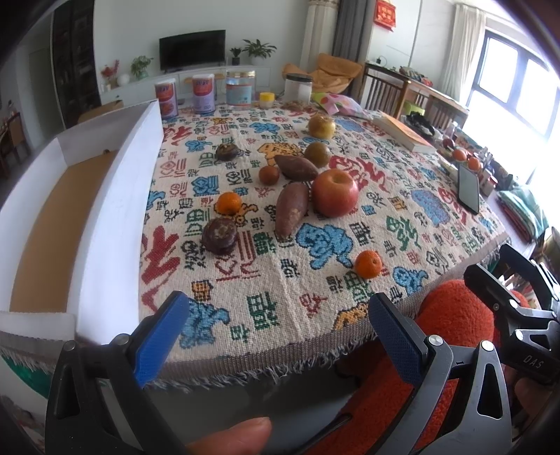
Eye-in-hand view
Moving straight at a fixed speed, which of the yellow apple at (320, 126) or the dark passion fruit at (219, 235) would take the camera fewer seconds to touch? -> the dark passion fruit
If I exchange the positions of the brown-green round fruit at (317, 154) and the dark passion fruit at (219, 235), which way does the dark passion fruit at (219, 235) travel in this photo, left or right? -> right
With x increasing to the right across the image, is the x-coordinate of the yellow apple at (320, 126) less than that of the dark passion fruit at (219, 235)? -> no
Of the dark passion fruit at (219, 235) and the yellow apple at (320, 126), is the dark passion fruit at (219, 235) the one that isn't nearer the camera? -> no
